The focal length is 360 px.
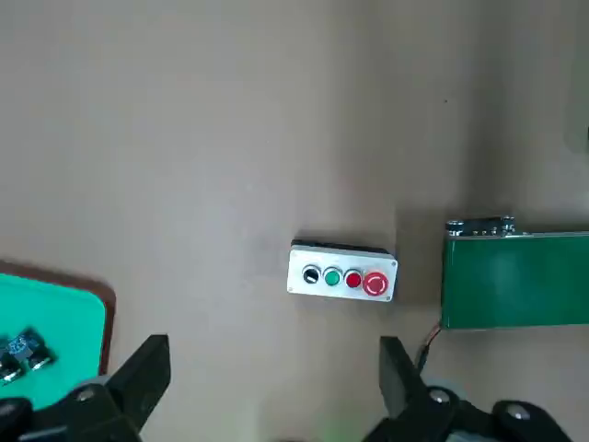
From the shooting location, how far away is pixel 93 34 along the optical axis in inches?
21.76

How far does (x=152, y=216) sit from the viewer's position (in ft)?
2.01

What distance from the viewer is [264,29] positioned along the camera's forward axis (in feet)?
1.81

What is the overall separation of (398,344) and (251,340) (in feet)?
1.79

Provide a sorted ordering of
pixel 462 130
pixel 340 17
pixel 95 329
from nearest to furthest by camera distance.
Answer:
pixel 340 17, pixel 462 130, pixel 95 329

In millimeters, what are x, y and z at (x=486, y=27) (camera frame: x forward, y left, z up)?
(552, -297, 310)

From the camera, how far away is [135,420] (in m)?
0.12

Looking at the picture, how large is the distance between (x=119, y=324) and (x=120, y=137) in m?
0.34

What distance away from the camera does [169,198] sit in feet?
1.99

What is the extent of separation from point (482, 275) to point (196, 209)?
48.2cm

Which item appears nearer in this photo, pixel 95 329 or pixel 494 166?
pixel 494 166

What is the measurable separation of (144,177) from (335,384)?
51.2cm

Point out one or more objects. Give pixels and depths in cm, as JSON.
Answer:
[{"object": "control box", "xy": [342, 273], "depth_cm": 55.9}]

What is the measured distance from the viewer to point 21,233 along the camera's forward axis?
61.7 cm

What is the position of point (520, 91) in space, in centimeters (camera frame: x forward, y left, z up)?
(57.2, -36.3, 21.7)

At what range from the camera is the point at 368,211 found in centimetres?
61.2

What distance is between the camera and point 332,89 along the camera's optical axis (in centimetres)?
57.1

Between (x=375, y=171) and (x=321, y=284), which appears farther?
(x=375, y=171)
